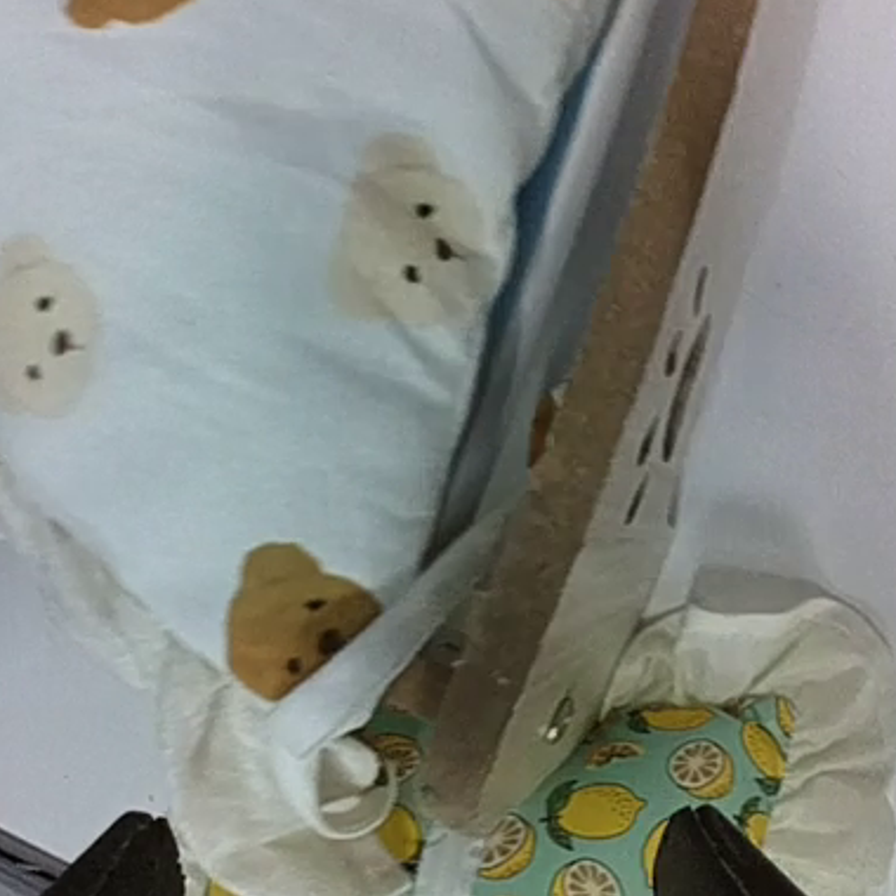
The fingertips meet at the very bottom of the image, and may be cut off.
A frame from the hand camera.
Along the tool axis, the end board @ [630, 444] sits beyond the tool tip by 6.3 cm.
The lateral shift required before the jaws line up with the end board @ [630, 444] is 3.7 cm to the right.
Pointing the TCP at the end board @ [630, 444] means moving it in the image up.
